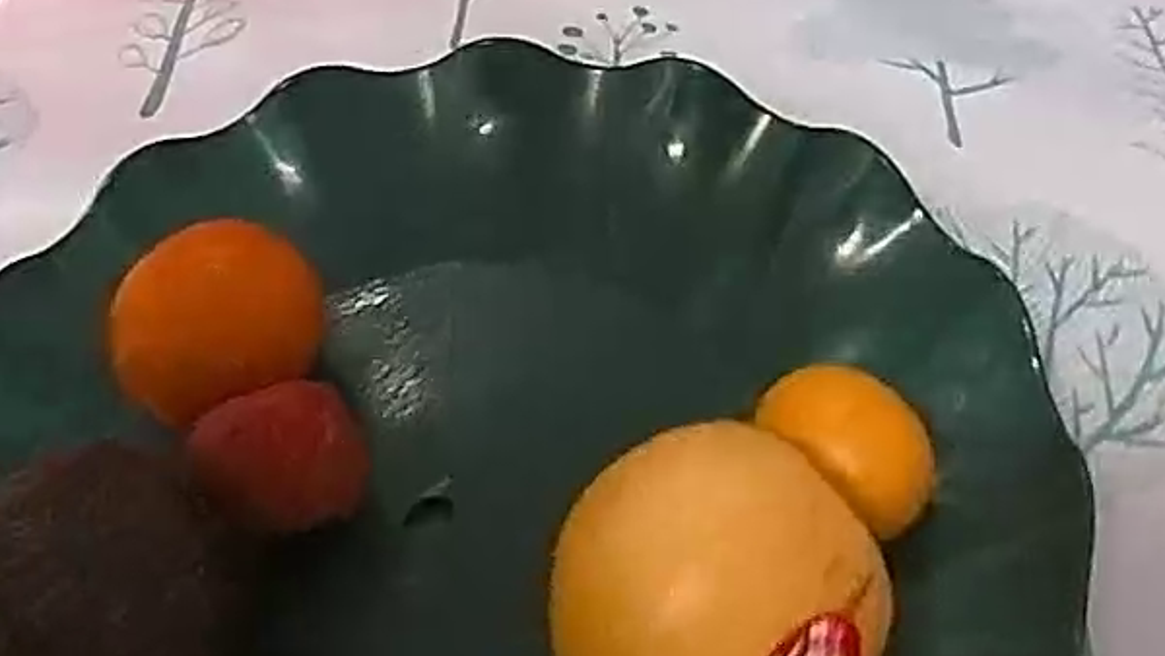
estimated 3D distance, the bumpy red fruit at (276, 459) to the plate at (556, 257): 8.8cm
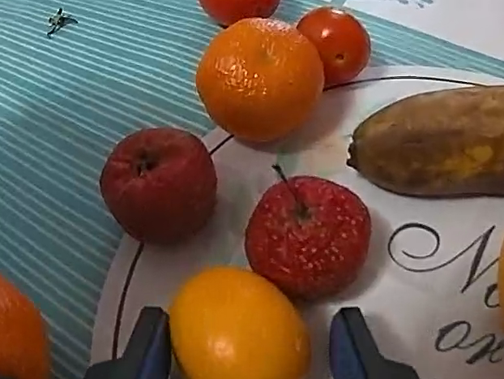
estimated 3D distance, the brown banana at (466, 139) to the big orange at (258, 77): 6.3cm
